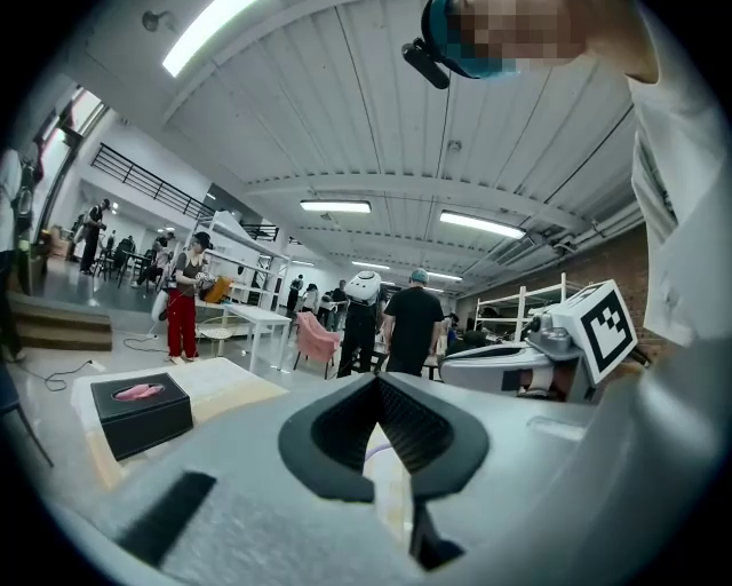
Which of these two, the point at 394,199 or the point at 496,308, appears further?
the point at 496,308

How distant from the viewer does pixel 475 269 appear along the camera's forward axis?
4.367m

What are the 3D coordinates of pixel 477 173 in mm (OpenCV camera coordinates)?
(1230, -1358, 1582)

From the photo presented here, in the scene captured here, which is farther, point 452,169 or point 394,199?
point 394,199

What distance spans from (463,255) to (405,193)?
2.093m

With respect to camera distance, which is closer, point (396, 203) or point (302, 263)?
point (396, 203)

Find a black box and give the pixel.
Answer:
[141,411]

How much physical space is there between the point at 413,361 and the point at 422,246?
112.59 inches

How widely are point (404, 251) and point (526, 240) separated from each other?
2.710 metres

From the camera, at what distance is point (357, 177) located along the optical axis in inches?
81.12

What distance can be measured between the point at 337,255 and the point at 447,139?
361.2 centimetres

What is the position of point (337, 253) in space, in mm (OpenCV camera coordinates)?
(-874, -992, 4483)

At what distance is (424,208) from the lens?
8.438 feet

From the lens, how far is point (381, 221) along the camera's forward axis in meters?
3.269

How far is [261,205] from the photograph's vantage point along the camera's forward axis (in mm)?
3058

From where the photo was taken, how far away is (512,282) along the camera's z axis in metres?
3.828

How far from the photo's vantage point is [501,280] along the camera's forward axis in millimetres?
4206

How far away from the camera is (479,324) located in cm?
423.1
